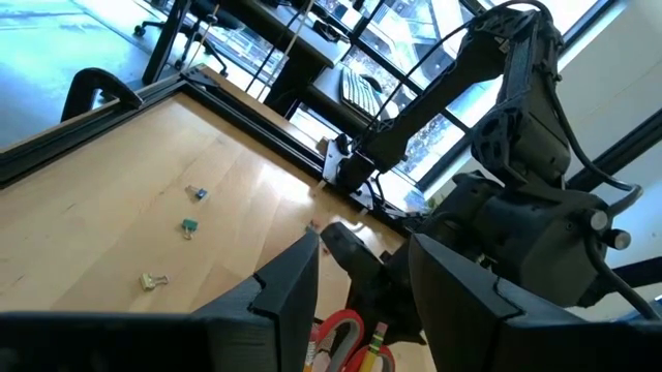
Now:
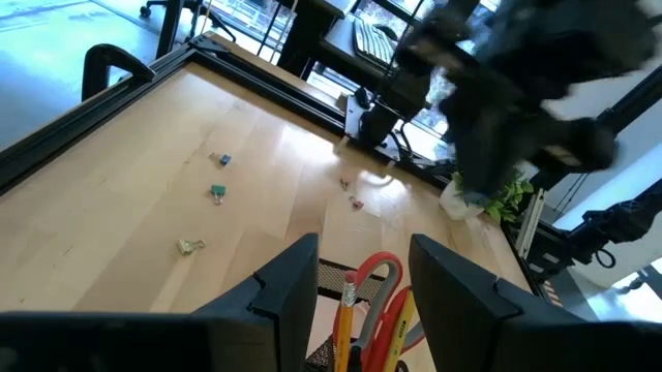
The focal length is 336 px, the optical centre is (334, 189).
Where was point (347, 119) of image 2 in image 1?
[325, 163]
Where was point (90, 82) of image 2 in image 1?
[73, 103]
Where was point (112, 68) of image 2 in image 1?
[99, 91]
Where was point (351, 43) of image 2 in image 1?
[337, 91]
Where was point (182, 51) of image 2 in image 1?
[173, 81]
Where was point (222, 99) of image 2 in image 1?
[206, 132]
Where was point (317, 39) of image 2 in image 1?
[305, 84]
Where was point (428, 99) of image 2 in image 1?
[406, 152]
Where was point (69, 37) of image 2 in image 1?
[57, 45]
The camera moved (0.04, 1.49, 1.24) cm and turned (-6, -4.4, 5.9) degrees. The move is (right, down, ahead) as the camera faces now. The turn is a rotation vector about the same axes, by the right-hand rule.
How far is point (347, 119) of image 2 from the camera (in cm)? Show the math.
Same point in image 1: (325, 163)
Lens distortion: small
Without the rotation = (325, 163) rotated by (6, 4.4, -5.9) degrees = (346, 127)
Parallax in y = 127 − 119 = 8 px, too small to triangulate
Depth by eye ≈ 68.4 cm
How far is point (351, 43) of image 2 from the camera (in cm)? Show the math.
Same point in image 1: (337, 91)
Lens distortion: small
Without the rotation = (337, 91) rotated by (6, 4.4, -5.9) degrees = (351, 50)
Parallax in y = 50 − 43 = 7 px, too small to triangulate
Depth by eye ≈ 97.2 cm
